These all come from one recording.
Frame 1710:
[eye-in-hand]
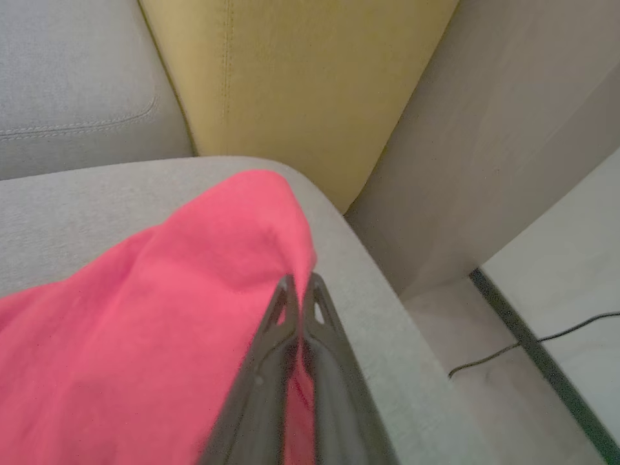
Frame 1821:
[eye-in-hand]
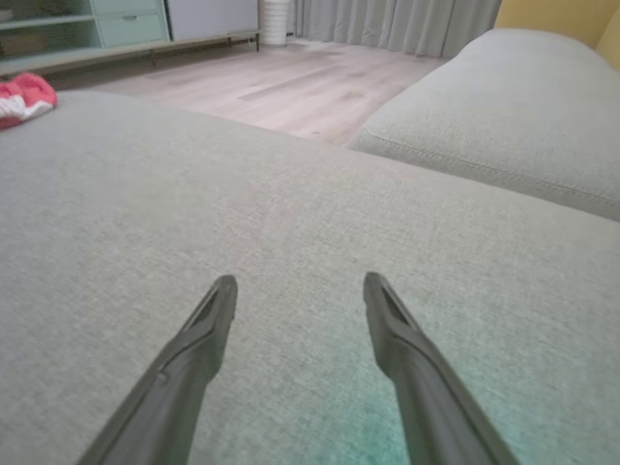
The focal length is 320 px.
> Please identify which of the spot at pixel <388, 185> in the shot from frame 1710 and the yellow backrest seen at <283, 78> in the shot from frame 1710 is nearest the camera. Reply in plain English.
The nearer one is the yellow backrest seen at <283, 78> in the shot from frame 1710.
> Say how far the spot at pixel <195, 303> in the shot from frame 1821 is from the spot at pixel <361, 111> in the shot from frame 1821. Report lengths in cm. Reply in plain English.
roughly 174.4 cm
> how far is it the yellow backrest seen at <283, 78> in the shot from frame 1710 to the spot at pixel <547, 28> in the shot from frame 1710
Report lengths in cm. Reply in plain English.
Around 28.8 cm, point to point.
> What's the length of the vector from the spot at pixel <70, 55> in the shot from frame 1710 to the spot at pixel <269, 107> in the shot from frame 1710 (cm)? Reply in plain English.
That's roughly 27.2 cm.
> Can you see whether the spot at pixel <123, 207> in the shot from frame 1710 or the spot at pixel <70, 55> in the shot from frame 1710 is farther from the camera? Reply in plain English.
The spot at pixel <70, 55> in the shot from frame 1710, it's more distant.
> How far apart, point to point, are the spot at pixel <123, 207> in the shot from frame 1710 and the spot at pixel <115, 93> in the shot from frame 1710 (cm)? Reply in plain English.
approx 23.0 cm
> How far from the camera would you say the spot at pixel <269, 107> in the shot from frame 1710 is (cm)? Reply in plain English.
The depth is 40.2 cm.
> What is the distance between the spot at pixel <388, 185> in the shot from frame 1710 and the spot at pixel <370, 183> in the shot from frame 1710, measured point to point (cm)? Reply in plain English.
approx 5.1 cm
